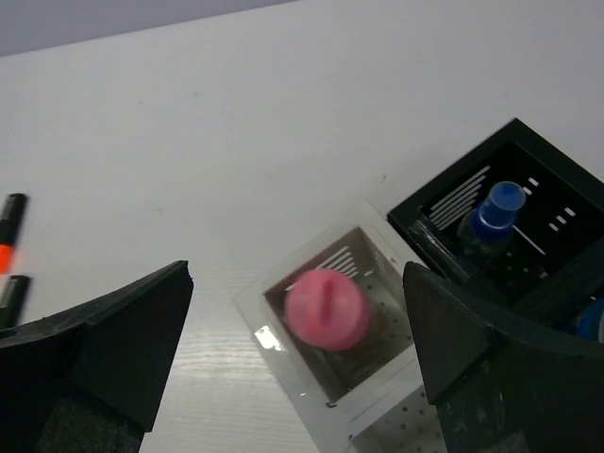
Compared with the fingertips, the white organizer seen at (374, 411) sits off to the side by 0.04 meters to the right.
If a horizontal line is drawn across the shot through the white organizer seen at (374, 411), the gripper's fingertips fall above it.
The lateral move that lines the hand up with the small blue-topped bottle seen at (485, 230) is 0.11 meters to the right.
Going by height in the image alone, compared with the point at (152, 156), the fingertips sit lower.
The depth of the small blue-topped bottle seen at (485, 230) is 0.22 meters.
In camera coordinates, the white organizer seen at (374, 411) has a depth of 0.19 meters.
